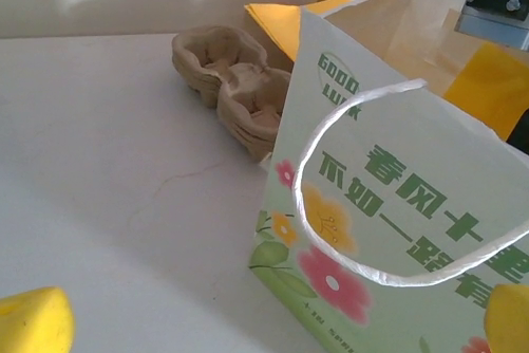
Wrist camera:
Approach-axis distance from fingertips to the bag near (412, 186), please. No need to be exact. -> 10 centimeters.
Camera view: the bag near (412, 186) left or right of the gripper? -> Right.
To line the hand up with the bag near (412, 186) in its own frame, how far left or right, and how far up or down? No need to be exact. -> 7 centimeters right, 3 centimeters down.
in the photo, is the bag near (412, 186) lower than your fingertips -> No.
